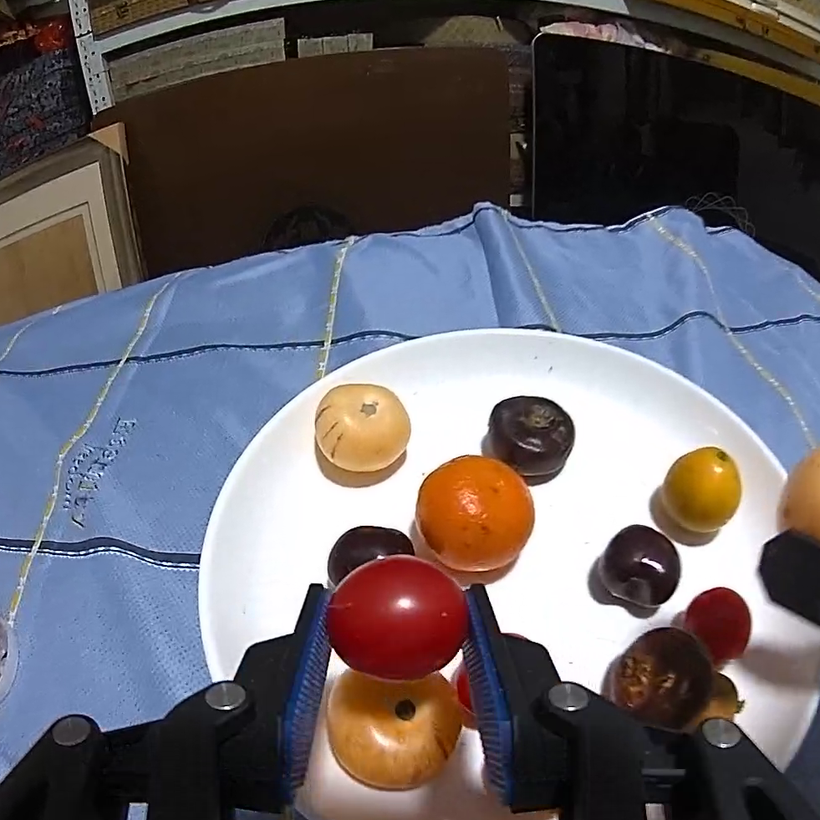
The red cherry tomato at (399, 611) width? Answer: About 3.0 centimeters.
camera to the white oval plate distance pls Answer: 21.4 centimeters.
Where along the depth axis is the red cherry tomato at (399, 611), counting from the camera? Answer: Looks like 10.2 centimeters.
